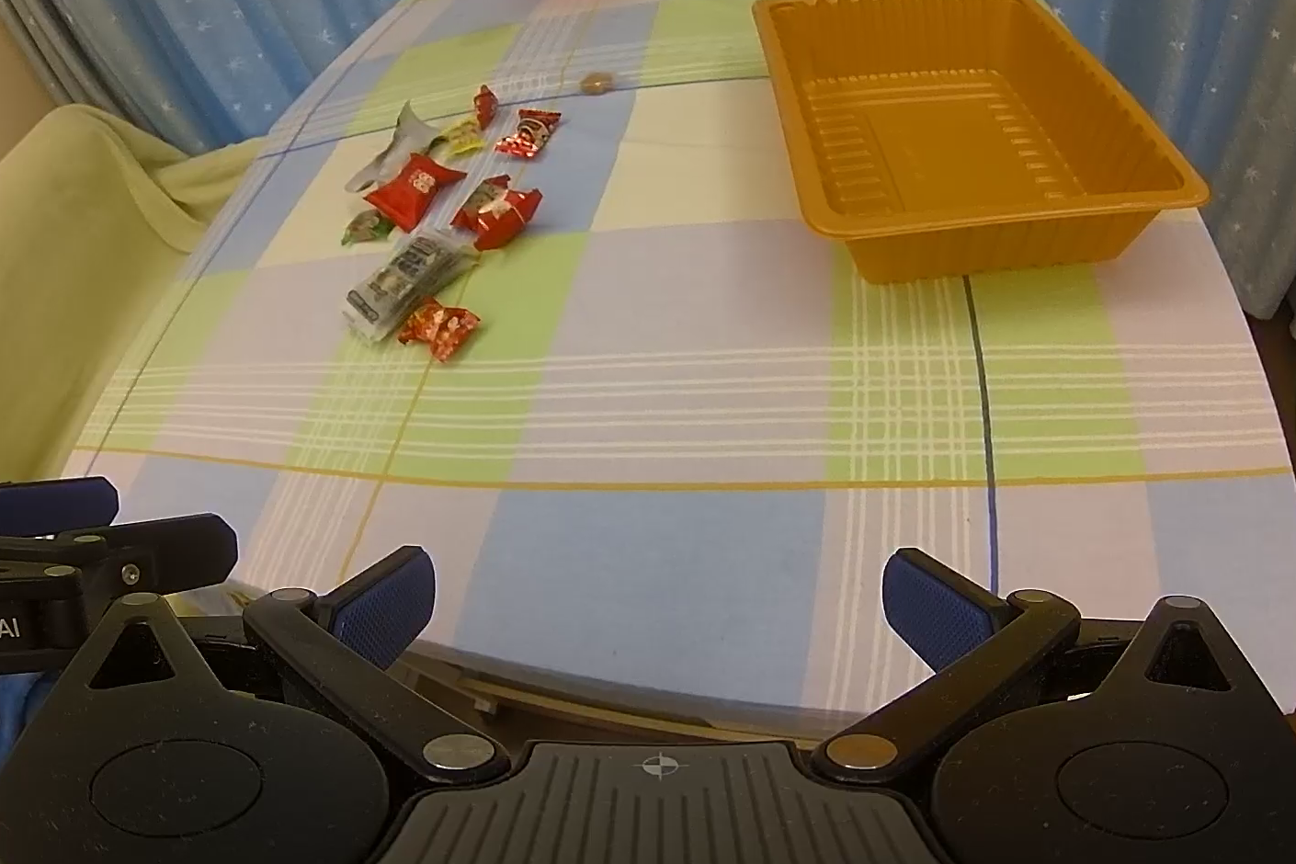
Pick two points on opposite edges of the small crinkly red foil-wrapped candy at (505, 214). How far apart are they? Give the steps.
True span ≈ 5.0 cm
Edge pixels: (473, 244), (534, 189)
Span in the image = √((534 − 473)² + (244 − 189)²) = 82 px
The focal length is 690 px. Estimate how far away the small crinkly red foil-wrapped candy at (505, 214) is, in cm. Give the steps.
Depth = focal length × true span / span in the image = 690 × 5.0 / 82 = 42.1 cm
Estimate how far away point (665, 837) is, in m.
0.05
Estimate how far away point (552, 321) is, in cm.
37.8
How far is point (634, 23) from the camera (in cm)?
58.7
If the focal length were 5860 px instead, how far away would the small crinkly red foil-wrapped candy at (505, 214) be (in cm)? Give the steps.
Depth = focal length × true span / span in the image = 5860 × 5.0 / 82 = 357.3 cm
